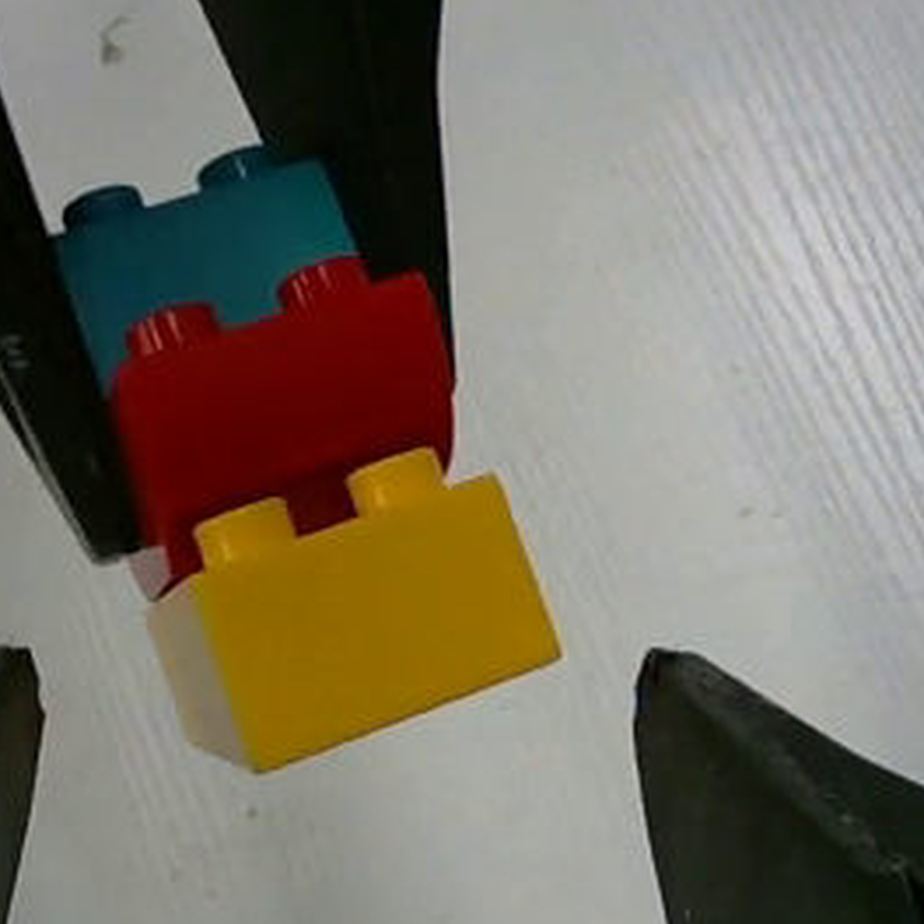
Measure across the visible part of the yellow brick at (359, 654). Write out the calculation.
True size ≈ 1.8 cm
Edge pixels: (315, 533), (385, 724)
Size in pixels = √((385 − 315)² + (724 − 533)²) = 203 px
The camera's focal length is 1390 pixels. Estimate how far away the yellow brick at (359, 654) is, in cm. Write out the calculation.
Depth = focal length × true size / size in pixels = 1390 × 1.8 / 203 = 12.3 cm
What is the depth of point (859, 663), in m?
0.349
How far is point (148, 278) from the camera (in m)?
0.142
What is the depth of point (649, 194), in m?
0.391
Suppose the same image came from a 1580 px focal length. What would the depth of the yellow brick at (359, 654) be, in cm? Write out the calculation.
Depth = focal length × true size / size in pixels = 1580 × 1.8 / 203 = 14.0 cm
